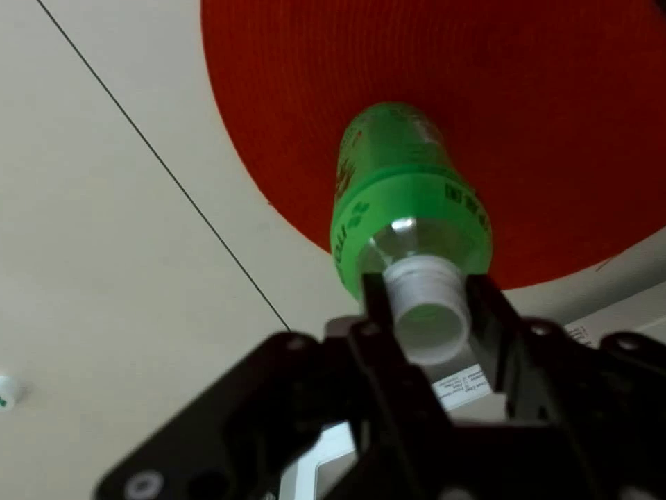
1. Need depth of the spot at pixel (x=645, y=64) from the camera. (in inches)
That's 12.6 in.
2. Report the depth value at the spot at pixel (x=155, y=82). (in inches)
It's roughly 13.1 in from the lens.
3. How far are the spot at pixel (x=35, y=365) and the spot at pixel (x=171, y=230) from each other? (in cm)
Straight line: 19.7 cm.
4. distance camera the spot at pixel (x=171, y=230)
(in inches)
15.2 in.
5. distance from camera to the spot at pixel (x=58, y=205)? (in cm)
Looks like 37.7 cm.
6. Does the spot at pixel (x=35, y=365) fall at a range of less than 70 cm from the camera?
yep
